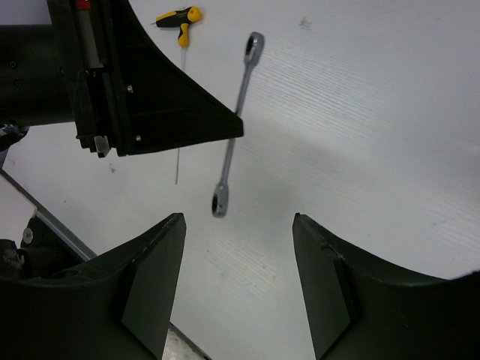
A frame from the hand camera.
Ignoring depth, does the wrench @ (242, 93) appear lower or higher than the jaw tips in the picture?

higher

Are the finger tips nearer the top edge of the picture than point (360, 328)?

yes

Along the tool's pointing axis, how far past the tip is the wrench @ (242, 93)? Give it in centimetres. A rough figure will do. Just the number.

26

